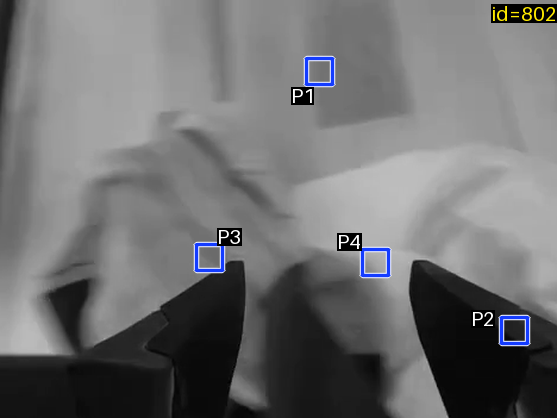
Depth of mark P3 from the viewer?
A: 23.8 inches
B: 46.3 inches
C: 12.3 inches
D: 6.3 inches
D
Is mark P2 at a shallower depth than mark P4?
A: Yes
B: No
A
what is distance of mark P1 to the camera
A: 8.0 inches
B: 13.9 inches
A
